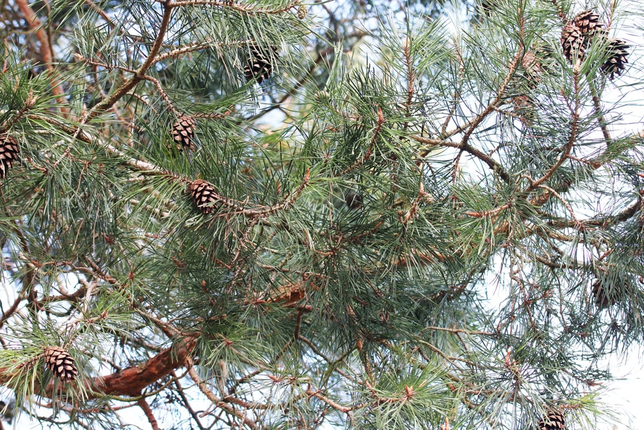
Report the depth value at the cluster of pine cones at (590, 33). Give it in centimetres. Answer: 112.6 cm
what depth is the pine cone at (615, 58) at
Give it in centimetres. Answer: 115.8 cm
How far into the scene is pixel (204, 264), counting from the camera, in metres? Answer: 1.192 m
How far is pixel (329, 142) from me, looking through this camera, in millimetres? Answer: 1162 mm
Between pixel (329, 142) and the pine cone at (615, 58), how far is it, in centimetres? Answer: 35.3 cm
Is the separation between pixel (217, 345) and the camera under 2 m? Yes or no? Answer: Yes
